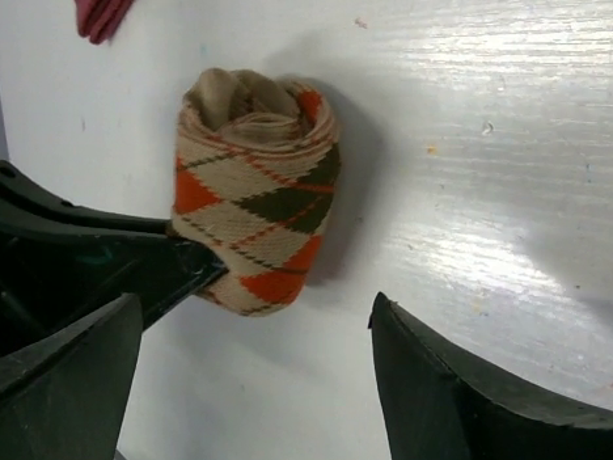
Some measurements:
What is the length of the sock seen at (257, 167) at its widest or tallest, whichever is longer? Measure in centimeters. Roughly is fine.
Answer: About 10cm.
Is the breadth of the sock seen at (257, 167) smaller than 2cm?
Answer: No.
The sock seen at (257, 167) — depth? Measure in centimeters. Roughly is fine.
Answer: Depth: 18cm.
